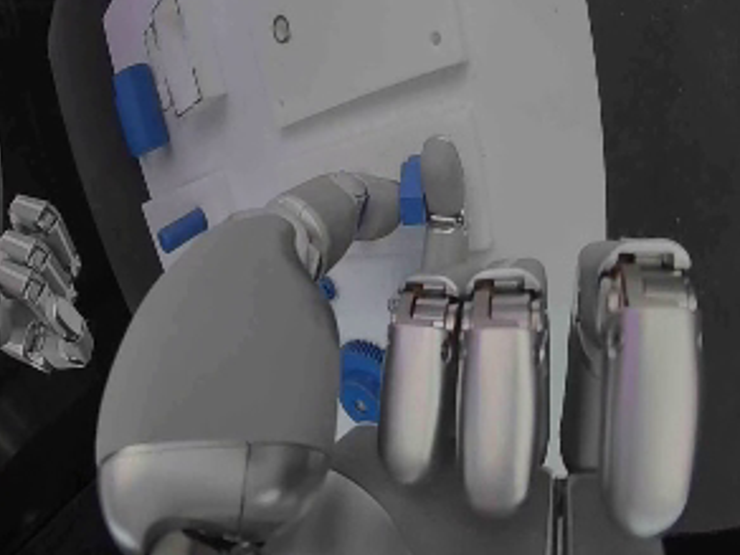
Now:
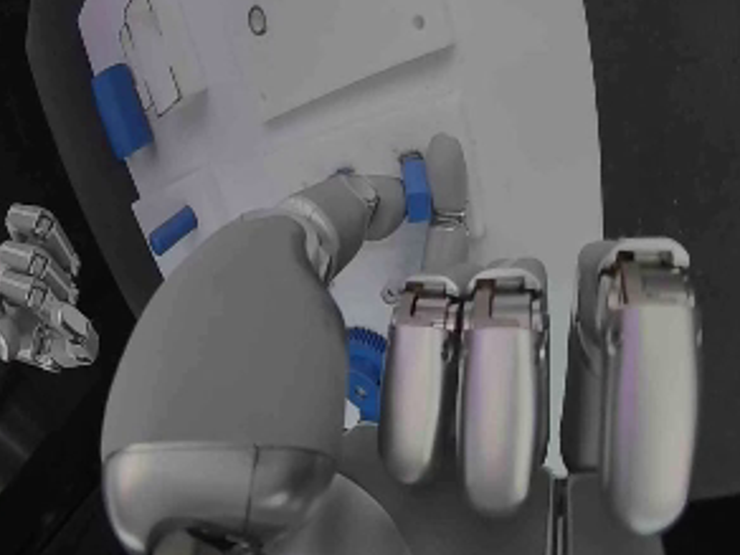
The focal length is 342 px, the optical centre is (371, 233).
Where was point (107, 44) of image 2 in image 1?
[131, 43]
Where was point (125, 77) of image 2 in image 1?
[146, 77]
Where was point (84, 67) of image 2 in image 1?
[106, 64]
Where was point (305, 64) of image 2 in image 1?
[325, 73]
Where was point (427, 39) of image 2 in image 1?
[442, 54]
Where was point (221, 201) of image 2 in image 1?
[231, 204]
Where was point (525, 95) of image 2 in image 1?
[534, 111]
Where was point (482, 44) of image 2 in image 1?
[494, 61]
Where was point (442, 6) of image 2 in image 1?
[457, 23]
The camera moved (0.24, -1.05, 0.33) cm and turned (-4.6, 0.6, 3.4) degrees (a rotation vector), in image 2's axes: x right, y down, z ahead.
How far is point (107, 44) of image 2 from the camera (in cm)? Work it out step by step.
Same point in image 1: (131, 43)
Lens distortion: too large to triangulate
Depth by eye ≈ 22.4 cm
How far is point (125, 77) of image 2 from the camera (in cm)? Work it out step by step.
Same point in image 1: (146, 77)
Lens distortion: too large to triangulate
Depth by eye ≈ 21.3 cm
